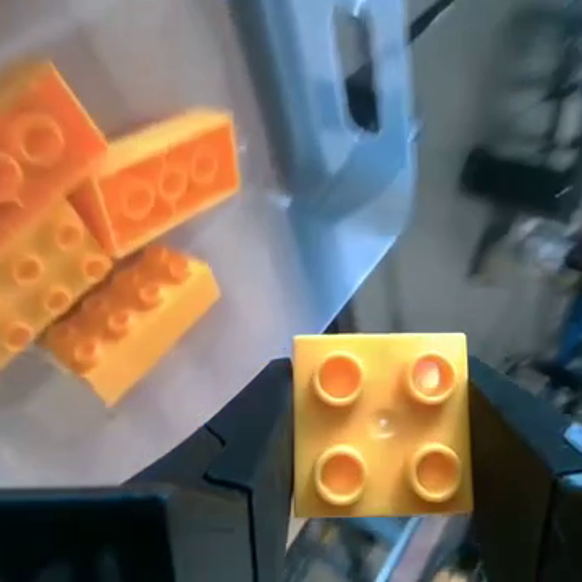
Query: Is the width of the orange block at pixel (x=167, y=177) shorter than 2.5 inches?
A) No B) Yes
Result: B
Query: If someone slid the square orange-yellow block at pixel (x=382, y=413) over to the orange block at pixel (x=167, y=177), would it travel up or down in the frame?
A) up B) down
Result: A
Query: Pretend the robot grabs the square orange-yellow block at pixel (x=382, y=413) and brings it to the orange block at pixel (x=167, y=177). Does the gripper carry it left or right in the frame?
A) right B) left
Result: B
Query: Toward the orange block at pixel (x=167, y=177): does the square orange-yellow block at pixel (x=382, y=413) go closer to the camera or farther from the camera?
A) farther B) closer
Result: A
